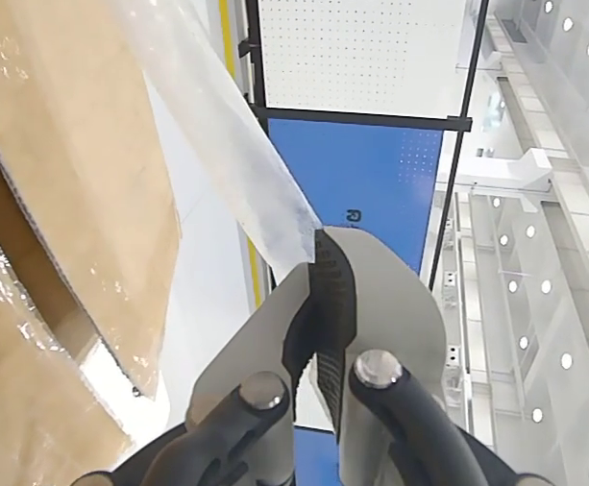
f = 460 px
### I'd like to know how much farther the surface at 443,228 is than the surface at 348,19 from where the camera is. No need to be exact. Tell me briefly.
About 0.5 meters.

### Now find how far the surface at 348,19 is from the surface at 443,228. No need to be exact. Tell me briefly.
I get 1.2 meters.

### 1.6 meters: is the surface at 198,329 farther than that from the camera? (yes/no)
yes

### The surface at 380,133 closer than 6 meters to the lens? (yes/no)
yes

